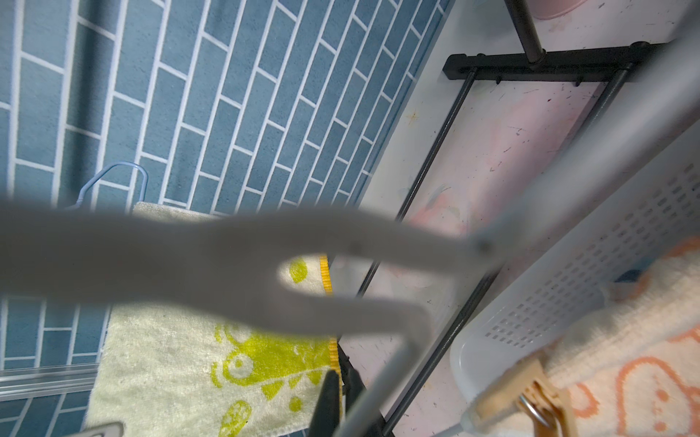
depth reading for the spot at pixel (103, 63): 311 mm
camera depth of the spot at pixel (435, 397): 365 mm
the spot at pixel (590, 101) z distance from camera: 290 mm
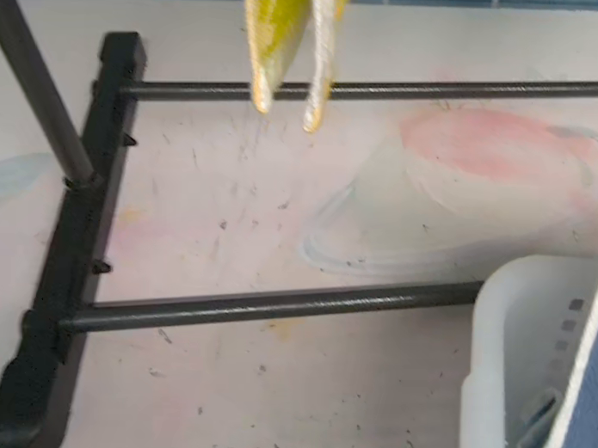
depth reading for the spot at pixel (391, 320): 363 mm
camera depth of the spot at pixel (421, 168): 426 mm
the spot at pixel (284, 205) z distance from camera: 417 mm
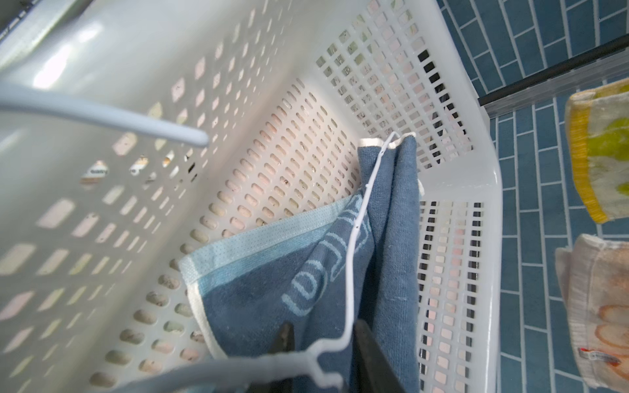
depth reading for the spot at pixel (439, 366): 182 mm
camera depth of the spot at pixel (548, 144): 556 mm
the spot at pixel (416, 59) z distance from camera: 184 mm
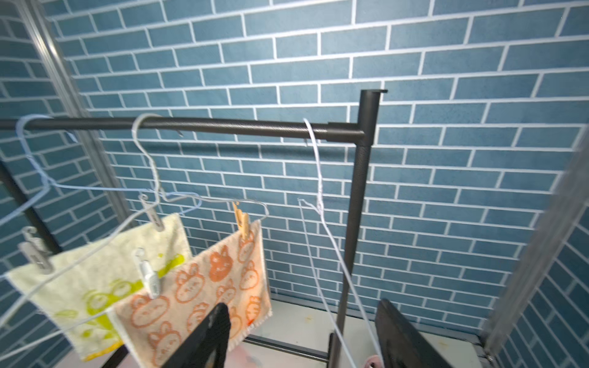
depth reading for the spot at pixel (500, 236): 474 mm
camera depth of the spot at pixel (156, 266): 442 mm
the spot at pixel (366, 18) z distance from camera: 380 mm
